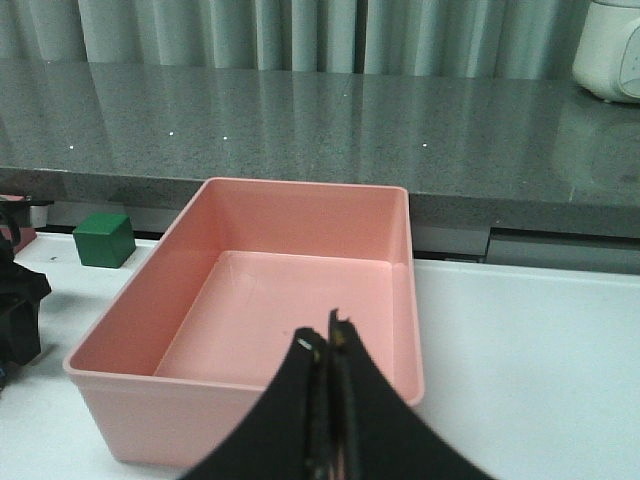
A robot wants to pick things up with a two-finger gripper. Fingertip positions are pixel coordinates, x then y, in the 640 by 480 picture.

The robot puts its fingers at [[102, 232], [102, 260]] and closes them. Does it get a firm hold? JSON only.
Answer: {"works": false, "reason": "blocked"}

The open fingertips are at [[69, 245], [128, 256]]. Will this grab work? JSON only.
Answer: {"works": true}

